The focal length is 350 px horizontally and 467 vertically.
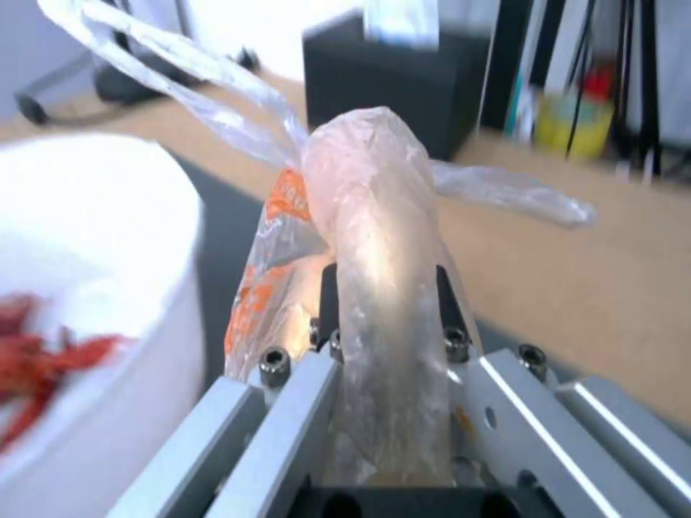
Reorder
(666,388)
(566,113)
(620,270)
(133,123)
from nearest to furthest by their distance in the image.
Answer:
(666,388) → (620,270) → (133,123) → (566,113)

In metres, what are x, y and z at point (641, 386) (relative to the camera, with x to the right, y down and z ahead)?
(0.204, 0.066, 0.242)

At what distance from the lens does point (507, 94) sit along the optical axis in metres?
0.584

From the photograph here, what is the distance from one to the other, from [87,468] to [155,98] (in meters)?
0.558

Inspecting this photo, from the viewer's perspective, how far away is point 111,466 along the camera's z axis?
0.165 m

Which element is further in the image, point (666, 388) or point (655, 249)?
point (655, 249)

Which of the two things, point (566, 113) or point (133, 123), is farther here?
point (566, 113)

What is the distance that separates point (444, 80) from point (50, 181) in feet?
1.179

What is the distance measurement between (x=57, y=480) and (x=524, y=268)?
33.5 cm

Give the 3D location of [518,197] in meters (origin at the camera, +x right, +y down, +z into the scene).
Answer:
(0.189, -0.051, 0.385)

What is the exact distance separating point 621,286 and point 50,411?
441 mm

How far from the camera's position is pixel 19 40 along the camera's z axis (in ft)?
2.605

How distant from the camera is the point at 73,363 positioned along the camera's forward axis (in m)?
0.240

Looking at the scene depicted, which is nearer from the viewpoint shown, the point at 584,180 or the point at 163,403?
the point at 163,403

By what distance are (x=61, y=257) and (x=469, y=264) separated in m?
0.344

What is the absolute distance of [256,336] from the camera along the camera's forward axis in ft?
0.410

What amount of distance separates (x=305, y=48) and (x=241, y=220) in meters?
0.200

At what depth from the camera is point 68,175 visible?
0.879ft

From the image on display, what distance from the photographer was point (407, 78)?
0.391 meters

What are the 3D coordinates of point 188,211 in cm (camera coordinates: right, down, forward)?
(-9.7, -2.2, 21.5)

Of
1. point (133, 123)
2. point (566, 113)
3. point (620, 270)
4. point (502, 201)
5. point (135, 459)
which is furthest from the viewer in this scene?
point (566, 113)

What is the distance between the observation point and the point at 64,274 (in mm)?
281

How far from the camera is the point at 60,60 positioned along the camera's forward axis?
87.1 cm
